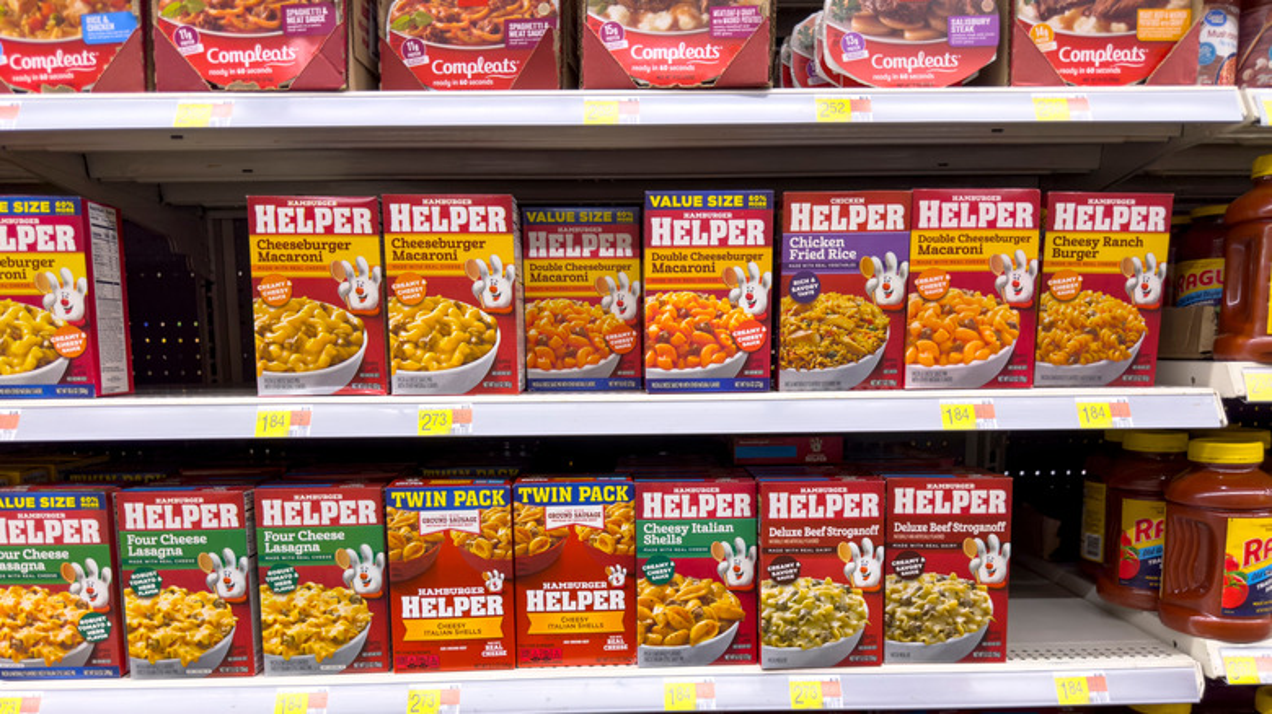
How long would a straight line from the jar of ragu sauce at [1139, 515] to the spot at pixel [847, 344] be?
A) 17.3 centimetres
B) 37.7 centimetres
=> B
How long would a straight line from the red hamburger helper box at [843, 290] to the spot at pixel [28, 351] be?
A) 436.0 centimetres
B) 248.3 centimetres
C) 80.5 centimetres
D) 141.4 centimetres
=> C
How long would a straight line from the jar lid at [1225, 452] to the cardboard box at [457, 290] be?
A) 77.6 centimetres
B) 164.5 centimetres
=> A
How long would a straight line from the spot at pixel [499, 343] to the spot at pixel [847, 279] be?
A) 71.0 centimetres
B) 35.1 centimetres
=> B
